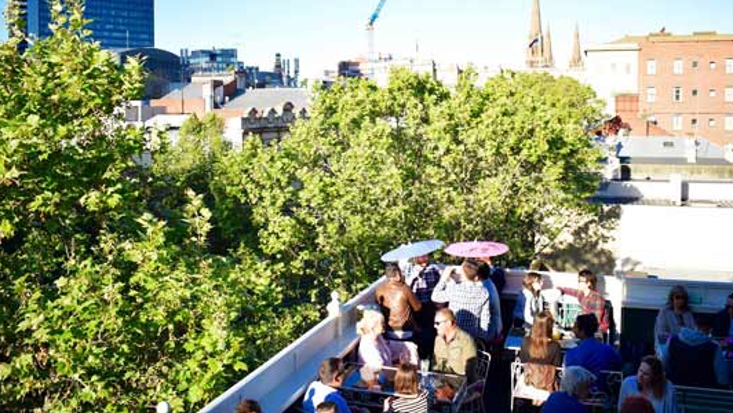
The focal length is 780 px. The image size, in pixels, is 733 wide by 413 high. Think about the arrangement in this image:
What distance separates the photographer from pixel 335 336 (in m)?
10.9

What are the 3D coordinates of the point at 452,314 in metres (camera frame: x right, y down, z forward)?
(1.07, 1.35, 9.75)

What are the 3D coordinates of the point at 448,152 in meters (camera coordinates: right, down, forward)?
(2.38, -1.58, 22.58)

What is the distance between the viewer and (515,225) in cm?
2287

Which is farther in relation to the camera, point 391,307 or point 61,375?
point 391,307

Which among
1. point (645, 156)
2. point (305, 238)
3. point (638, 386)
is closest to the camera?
point (638, 386)

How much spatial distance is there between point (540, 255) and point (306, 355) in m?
19.0

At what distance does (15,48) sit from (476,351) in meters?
8.32

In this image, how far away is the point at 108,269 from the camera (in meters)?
9.13

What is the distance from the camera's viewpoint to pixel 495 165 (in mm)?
23062

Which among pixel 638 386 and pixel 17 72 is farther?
pixel 17 72

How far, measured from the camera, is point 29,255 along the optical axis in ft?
31.4

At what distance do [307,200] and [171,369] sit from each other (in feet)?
31.2

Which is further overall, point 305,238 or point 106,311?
point 305,238

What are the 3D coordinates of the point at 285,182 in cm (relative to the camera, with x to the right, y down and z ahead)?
(-189, -57, 1832)

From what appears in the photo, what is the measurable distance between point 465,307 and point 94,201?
516 cm

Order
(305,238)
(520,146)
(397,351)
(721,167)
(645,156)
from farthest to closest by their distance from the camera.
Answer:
(645,156) → (721,167) → (520,146) → (305,238) → (397,351)

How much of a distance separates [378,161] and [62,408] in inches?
512

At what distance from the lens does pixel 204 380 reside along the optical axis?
8.15m

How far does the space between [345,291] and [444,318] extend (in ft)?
30.8

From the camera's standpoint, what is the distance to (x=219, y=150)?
27175 millimetres

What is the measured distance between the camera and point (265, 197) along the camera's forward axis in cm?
1807

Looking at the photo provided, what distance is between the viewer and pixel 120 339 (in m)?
8.59
